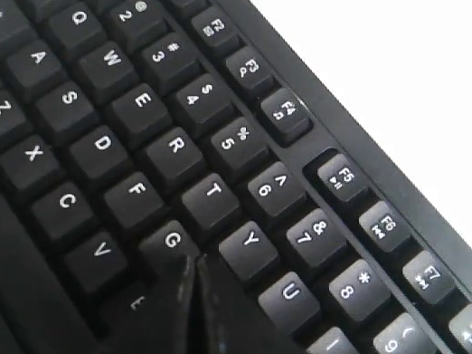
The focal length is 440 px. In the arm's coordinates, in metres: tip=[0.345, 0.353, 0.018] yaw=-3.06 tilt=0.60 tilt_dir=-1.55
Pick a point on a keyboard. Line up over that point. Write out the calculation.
Keyboard: pixel (96, 132)
Going straight down, the gripper lands at: (192, 311)
Error right in the image: about -0.031 m
Error up in the image: about 0.055 m
Image right, in the arm's axes = (cos(yaw), sin(yaw)) = (cos(-3.06), sin(-3.06)) = (-0.997, -0.082)
Image up, in the arm's axes = (-sin(yaw), cos(yaw)) = (0.082, -0.997)
Move = error right * image right + error up * image up = -0.031 * (-0.997, -0.082) + 0.055 * (0.082, -0.997) = (0.035, -0.052) m
New position = tip + move = (0.345, 0.353) + (0.035, -0.052) = (0.380, 0.301) m
Distance to move = sqrt(0.035^2 + (-0.052)^2) = 0.063 m
Lined up before moving (within 0.02 m)? 0.063 >= 0.02, so no
